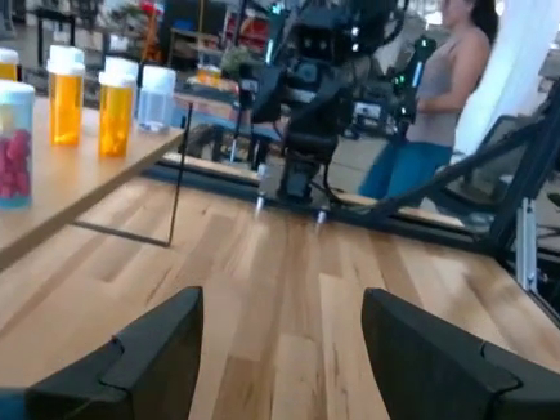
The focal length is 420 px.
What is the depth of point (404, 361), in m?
0.084
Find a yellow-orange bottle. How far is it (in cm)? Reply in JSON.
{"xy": [116, 83], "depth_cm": 31.8}
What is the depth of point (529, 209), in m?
0.673
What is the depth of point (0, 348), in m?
0.325
